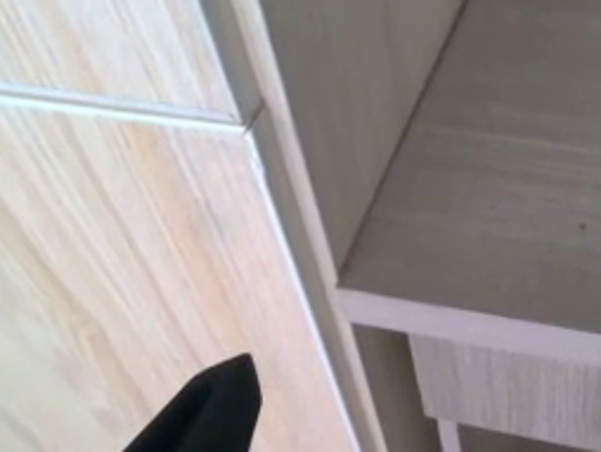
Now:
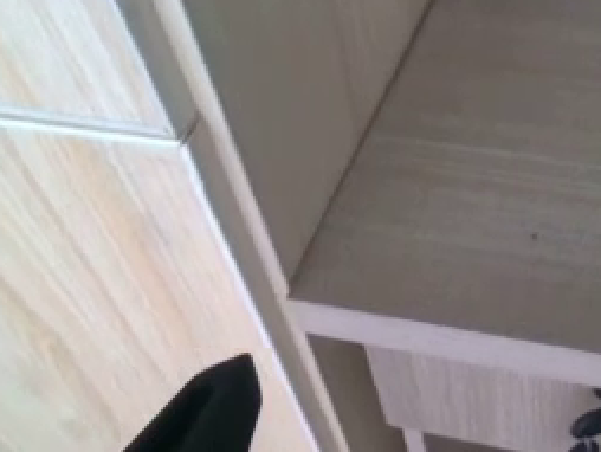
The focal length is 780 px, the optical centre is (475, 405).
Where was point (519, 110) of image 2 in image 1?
[562, 101]
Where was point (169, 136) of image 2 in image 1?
[234, 121]
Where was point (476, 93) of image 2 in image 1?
[519, 84]
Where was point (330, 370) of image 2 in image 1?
[371, 360]
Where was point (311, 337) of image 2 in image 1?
[355, 326]
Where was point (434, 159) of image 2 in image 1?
[478, 150]
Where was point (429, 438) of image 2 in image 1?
[464, 430]
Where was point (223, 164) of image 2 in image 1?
[282, 151]
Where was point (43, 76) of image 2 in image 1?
[110, 60]
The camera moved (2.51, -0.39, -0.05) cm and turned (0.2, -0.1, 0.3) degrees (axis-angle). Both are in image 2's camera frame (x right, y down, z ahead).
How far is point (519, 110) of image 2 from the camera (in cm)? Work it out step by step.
In image 1: (562, 101)
Lens distortion: small
With the camera's turn undone = (562, 101) rotated by (-0.2, 0.1, -0.3) degrees = (562, 104)
Shift in x = 562 - 519 = 43 px
Pixels from centre = 562 - 475 = 87 px
Depth = (focal length * move right - pixels from centre * move ahead) / shift = (780 * 2.51 - 87 * (-0.05)) / 43 = (1957.8 - (-4.35)) / 43 = 1962.15 / 43 = 45.6 cm
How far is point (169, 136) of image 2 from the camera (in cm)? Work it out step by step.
In image 1: (234, 121)
Lens distortion: small
With the camera's turn undone = (234, 121) rotated by (-0.2, 0.1, -0.3) degrees = (234, 125)
Shift in x = 234 - 169 = 65 px
Pixels from centre = 234 - 475 = -241 px
Depth = (focal length * move right - pixels from centre * move ahead) / shift = (780 * 2.51 - (-241) * (-0.05)) / 65 = (1957.8 - 12.05) / 65 = 1945.75 / 65 = 29.9 cm
